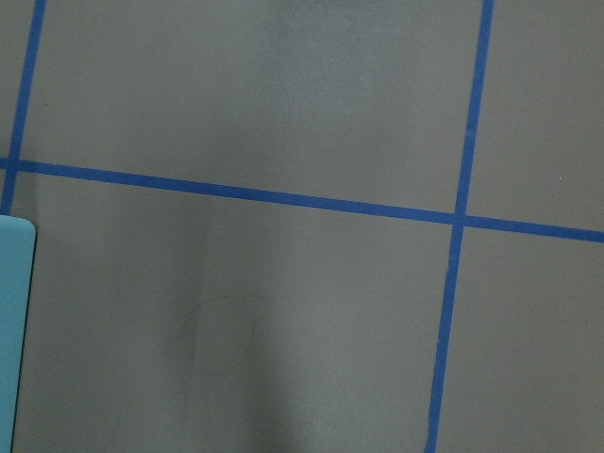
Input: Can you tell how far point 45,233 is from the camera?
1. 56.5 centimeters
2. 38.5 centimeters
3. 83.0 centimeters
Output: 2
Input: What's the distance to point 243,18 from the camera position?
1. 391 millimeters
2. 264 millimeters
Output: 1
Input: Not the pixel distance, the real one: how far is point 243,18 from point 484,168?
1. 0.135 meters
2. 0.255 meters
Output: 2
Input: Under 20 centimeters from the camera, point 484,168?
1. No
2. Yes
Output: 1
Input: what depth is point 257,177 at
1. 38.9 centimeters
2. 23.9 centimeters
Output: 1
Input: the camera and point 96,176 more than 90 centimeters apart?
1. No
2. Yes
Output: 1
